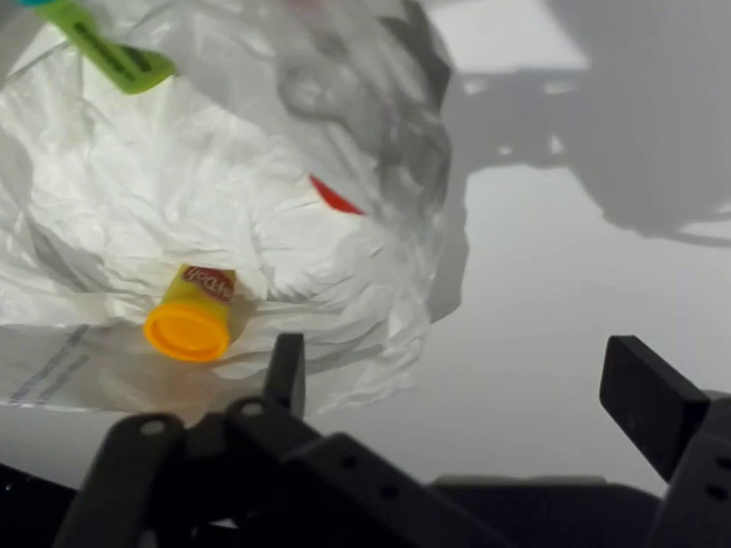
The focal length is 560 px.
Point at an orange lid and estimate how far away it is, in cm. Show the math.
Pixel: (186, 333)
Endpoints: (146, 320), (227, 348)
Size in the image = √((227 - 146)² + (348 - 320)²) = 86 px
Real size ≈ 5.2 cm
Depth = focal length · real size / size in the image = 560 · 5.2 / 86 = 33.9 cm
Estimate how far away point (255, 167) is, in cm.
30.9
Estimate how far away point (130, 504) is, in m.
0.087
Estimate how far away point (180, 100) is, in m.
0.285
